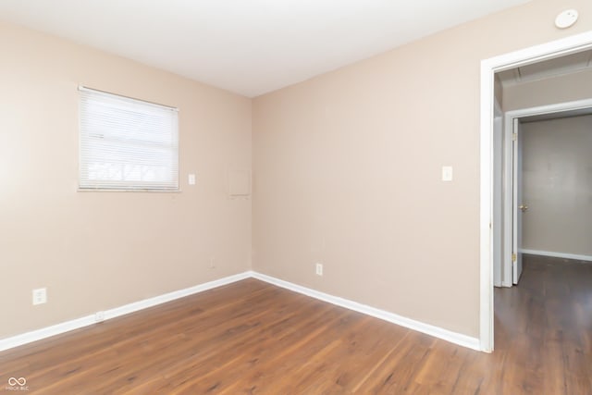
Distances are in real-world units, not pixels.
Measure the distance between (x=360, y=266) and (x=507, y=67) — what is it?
2.06 meters

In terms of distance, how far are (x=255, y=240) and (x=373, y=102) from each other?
237 centimetres

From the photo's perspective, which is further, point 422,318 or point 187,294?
point 187,294

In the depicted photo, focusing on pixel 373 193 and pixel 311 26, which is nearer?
pixel 311 26

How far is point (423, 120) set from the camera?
8.10 feet

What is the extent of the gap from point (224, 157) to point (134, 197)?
1.19 meters

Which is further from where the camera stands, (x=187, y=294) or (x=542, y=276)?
(x=542, y=276)

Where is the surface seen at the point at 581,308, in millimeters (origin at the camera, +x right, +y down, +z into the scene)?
(2898, 1127, 2902)

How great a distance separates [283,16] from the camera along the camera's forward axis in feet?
7.06

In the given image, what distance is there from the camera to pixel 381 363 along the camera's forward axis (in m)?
2.02

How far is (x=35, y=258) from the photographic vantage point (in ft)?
7.67

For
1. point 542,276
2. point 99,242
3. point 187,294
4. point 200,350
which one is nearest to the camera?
point 200,350

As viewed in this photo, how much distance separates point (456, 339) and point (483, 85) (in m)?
1.99

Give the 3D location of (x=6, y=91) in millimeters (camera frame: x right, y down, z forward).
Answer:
(-2222, -815, 2189)

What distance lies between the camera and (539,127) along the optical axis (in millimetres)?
5395

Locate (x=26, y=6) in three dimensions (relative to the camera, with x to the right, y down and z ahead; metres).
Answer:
(-1.91, -1.35, 2.02)

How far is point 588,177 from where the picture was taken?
495cm

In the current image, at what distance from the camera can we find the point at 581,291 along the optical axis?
11.1 feet

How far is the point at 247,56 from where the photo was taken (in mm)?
2799

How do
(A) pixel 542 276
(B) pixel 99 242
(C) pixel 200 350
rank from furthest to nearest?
(A) pixel 542 276, (B) pixel 99 242, (C) pixel 200 350

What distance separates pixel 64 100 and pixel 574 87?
508 centimetres

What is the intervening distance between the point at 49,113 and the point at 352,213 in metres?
2.85

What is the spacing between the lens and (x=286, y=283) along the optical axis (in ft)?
11.9
